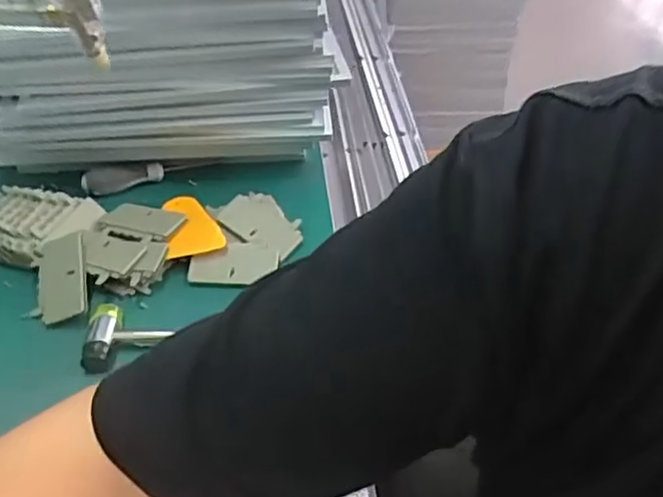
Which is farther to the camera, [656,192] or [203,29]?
[203,29]

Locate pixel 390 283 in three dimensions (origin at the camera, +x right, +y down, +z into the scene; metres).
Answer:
(0.023, 0.014, 0.257)

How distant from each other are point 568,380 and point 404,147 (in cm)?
89.2

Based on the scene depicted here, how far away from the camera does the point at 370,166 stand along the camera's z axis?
1.096 metres

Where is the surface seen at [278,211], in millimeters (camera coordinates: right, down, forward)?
(-55, -39, 682)

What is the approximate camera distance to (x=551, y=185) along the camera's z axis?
8.90 inches

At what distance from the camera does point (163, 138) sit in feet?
2.253

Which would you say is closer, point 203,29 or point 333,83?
point 203,29

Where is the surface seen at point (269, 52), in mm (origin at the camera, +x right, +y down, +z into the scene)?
(-61, -195, 645)

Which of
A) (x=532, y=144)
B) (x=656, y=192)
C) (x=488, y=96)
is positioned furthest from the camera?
(x=488, y=96)

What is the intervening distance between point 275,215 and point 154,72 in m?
0.187

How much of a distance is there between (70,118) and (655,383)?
607 mm

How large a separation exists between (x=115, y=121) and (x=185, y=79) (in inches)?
3.45

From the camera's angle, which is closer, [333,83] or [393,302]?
[393,302]

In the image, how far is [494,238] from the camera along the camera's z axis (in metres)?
0.231

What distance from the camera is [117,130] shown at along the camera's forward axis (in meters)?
0.677

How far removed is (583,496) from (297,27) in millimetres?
511

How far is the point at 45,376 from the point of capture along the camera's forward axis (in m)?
0.564

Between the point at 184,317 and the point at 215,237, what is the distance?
90 mm

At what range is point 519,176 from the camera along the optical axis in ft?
0.763

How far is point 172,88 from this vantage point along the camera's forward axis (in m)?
0.660

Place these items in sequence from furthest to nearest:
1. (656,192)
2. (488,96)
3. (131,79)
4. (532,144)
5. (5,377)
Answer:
(488,96) > (131,79) > (5,377) > (532,144) > (656,192)

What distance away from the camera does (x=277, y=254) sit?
0.646 m
